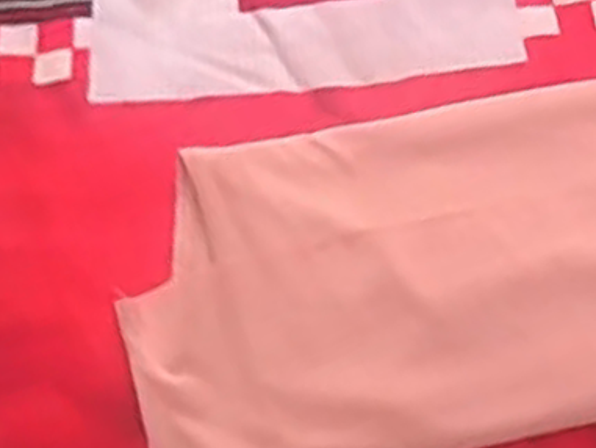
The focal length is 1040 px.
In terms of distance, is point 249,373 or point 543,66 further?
point 543,66

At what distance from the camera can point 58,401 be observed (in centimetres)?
60.7

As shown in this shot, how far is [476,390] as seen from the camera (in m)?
0.596

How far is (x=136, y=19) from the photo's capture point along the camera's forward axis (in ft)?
2.411

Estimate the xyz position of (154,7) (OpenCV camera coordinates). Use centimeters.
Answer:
(-10.0, -15.2, 74.0)

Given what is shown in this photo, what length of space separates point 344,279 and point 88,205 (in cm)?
16.7

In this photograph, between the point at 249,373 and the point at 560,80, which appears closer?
the point at 249,373

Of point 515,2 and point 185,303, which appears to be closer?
point 185,303

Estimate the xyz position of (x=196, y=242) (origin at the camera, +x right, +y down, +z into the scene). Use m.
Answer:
(-0.061, 0.011, 0.635)

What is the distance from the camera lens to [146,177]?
66.7 centimetres

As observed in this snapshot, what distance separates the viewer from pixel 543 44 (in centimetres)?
70.9

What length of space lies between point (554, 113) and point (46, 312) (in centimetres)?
34.3

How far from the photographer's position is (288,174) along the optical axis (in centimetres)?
65.1

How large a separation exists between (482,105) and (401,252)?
0.417ft

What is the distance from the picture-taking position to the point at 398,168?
658 millimetres

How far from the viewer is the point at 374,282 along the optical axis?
620 mm

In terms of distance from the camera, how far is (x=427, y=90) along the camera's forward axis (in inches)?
27.57

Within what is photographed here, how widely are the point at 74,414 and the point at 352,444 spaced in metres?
0.160

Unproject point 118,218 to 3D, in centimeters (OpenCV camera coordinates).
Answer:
(-11.0, -0.3, 65.1)

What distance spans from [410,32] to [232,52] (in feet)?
0.407

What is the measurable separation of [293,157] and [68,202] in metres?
0.142
